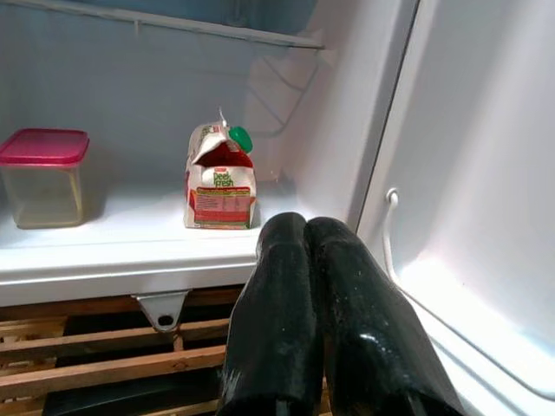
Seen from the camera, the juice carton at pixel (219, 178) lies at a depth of 32.8 centimetres.
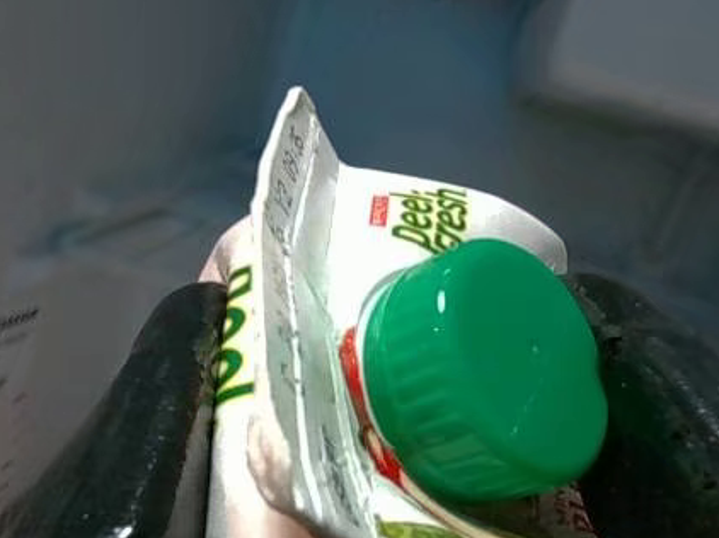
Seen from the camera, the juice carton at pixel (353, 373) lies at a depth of 7.7 centimetres.
